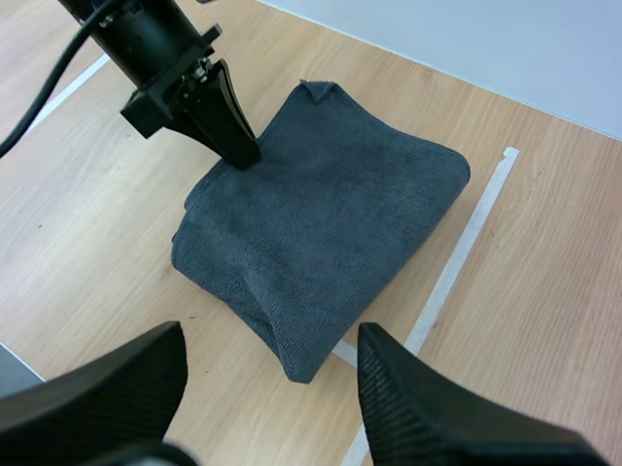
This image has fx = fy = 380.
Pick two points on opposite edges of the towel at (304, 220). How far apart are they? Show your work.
Physical span ≈ 20.6 cm
Opposite edges: (232, 309), (383, 123)
Span in the image = sqrt((383 - 232)^2 + (309 - 123)^2) = 240 px
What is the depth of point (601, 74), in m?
0.313
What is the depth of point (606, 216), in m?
0.322
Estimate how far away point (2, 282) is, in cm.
32.7
